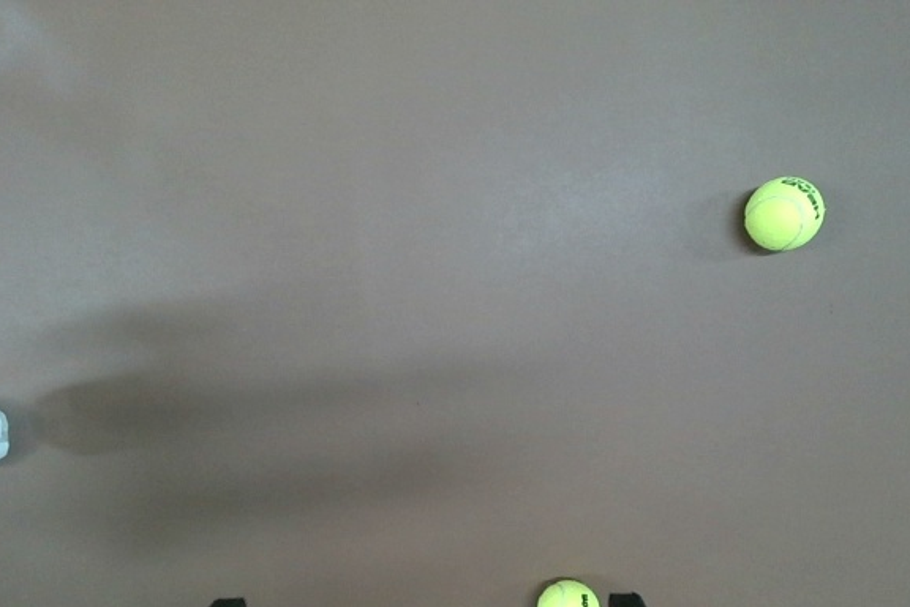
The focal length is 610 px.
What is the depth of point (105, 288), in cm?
64.2
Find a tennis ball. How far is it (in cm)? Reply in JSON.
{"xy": [784, 214], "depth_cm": 54.8}
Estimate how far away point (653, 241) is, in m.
0.610
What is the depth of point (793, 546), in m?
0.660
